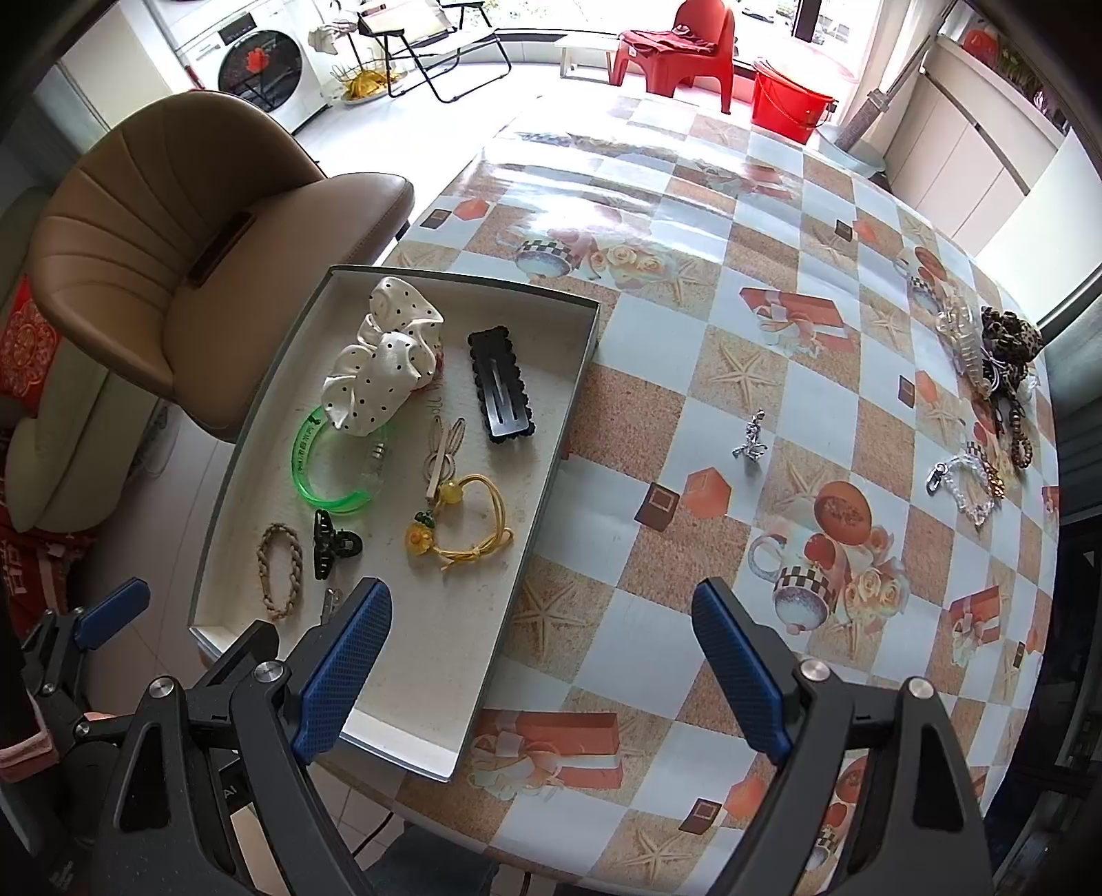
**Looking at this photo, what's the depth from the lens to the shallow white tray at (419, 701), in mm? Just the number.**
219

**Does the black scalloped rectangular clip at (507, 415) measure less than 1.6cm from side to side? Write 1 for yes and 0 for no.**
0

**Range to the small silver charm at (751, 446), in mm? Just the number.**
245

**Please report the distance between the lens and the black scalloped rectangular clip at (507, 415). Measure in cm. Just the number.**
25.1

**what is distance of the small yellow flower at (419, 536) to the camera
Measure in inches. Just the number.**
9.3

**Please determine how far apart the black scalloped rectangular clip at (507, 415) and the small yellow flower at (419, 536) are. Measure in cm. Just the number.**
8.8

